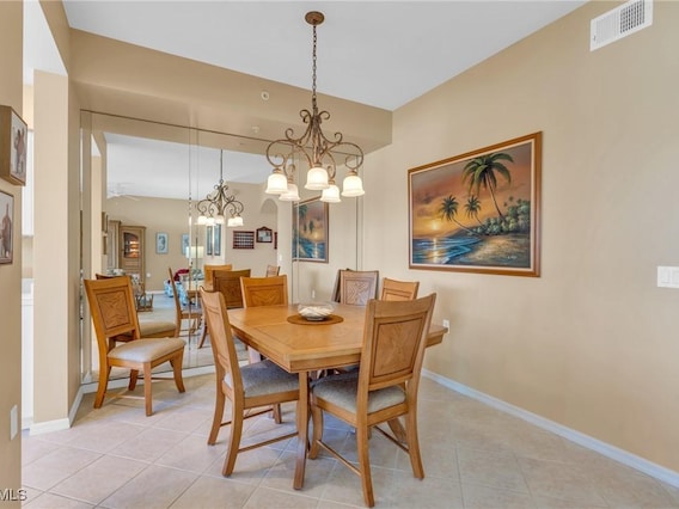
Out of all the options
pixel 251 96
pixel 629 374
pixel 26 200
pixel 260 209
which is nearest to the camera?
pixel 629 374

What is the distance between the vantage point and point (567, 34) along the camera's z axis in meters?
2.49

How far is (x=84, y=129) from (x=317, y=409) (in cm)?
305

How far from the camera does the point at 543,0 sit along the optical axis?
92.5 inches

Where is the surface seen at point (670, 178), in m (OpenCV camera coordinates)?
(1.82, -0.42, 2.02)

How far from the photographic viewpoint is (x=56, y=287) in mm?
2383

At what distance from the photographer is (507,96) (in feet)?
9.41

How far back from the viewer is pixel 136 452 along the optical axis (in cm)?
214

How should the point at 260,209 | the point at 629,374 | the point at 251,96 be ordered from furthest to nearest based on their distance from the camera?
the point at 260,209 > the point at 251,96 > the point at 629,374

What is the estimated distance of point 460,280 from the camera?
326cm

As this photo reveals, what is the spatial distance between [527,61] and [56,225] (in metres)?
3.63

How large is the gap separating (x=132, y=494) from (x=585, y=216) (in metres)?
3.13

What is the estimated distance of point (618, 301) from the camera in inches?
87.8

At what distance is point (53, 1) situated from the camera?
2.02 metres

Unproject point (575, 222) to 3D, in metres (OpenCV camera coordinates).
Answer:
(1.59, -0.21, 2.44)

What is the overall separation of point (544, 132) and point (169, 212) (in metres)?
3.56

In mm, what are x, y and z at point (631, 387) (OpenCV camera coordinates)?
(1740, 796, 2172)

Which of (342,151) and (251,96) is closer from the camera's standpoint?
(251,96)

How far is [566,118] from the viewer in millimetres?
2493

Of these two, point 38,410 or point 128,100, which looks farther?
point 128,100

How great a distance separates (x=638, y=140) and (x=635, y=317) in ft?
3.43

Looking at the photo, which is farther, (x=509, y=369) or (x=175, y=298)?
(x=175, y=298)

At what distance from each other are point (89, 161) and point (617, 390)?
4.32m
